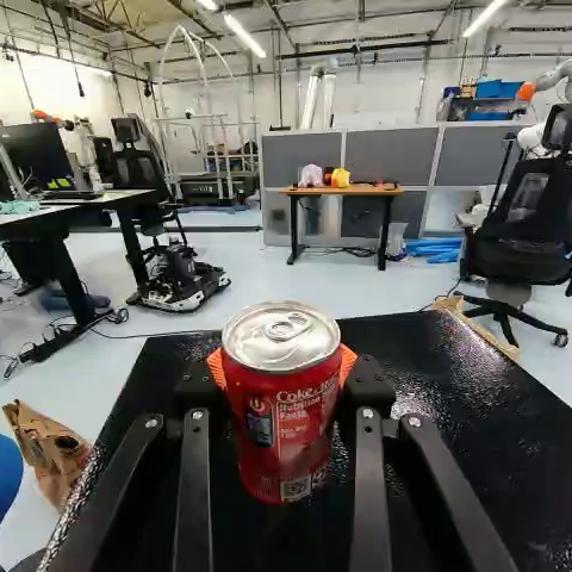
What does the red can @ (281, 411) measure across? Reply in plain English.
I'd put it at 5.1 centimetres.
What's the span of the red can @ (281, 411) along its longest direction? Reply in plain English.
I'd guess 11.4 centimetres.
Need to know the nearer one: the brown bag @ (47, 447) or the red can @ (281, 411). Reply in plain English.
The red can is in front.
